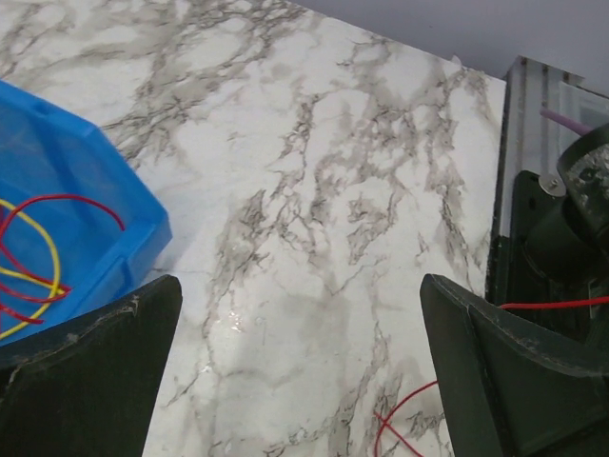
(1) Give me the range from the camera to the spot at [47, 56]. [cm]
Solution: 40.8 centimetres.
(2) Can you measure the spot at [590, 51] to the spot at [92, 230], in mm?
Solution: 594 millimetres.
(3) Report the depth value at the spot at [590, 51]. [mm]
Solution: 500 millimetres.
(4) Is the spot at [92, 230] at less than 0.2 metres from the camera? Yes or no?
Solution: No.
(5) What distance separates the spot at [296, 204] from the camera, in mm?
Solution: 358 millimetres.
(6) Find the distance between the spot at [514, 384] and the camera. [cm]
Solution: 8.0 centimetres.
